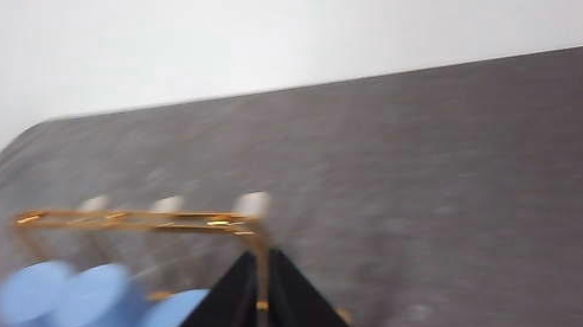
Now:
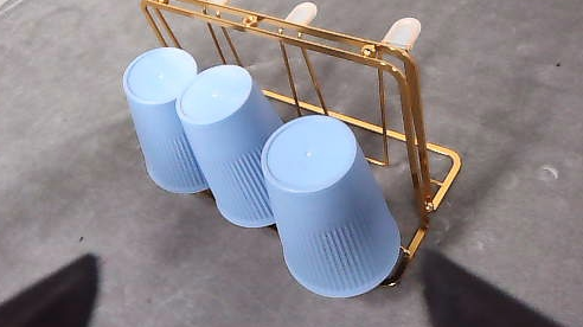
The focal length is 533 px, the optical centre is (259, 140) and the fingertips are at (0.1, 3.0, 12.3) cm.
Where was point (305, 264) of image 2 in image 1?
out of view
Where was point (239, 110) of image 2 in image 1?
[115, 304]
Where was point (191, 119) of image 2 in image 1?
[64, 325]
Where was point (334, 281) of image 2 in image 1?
out of view
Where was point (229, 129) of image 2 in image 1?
[104, 326]
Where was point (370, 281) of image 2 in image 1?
out of view
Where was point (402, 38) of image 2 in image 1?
[253, 208]
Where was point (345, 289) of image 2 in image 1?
out of view
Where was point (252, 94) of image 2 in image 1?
[129, 286]
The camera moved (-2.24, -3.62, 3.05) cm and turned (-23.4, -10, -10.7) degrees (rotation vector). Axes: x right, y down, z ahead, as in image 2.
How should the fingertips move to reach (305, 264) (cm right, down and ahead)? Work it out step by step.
Match in image 1: out of view, so can't triangulate
Depth by eye ≈ 33.0 cm
Right of the camera = (x - centre x) * depth / focal length = (305 - 259) * 33.0 / 533 = 2.8 cm
Down from the camera = (y - centre y) * depth / focal length = (264 - 140) * 33.0 / 533 = 7.7 cm
Offset = (right, down, depth) - fingertips = (2.8, 7.7, 33.0) - (0.1, 3.0, 12.3) = (2.7, 4.7, 20.7) cm
Would the fingertips close on that exact spot? no
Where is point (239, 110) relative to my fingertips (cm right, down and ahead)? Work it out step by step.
Match in image 1: (115, 304)
Lens distortion: small
With the camera's turn undone = (115, 304) rotated by (23.4, 10, 10.7) degrees = (209, 61)
Parallax in y = 61 - 110 = -49 px
Pixels from centre = 61 - 140 = -79 px
Depth = (focal length * move down - pixels from centre * move ahead) / parallax = (533 * (-3.62) - (-79) * 3.05) / (-49) = (-1929.46 - (-240.95)) / (-49) = -1688.51 / (-49) = 34.5 cm
Right of the camera = (x - centre x) * depth / focal length = (239 - 259) * 34.5 / 533 = -1.3 cm
Down from the camera = (y - centre y) * depth / focal length = (110 - 140) * 34.5 / 533 = -1.9 cm
Offset = (right, down, depth) - fingertips = (-1.3, -1.9, 34.5) - (0.1, 3.0, 12.3) = (-1.4, -4.9, 22.2) cm
Would the fingertips close on that exact spot? no
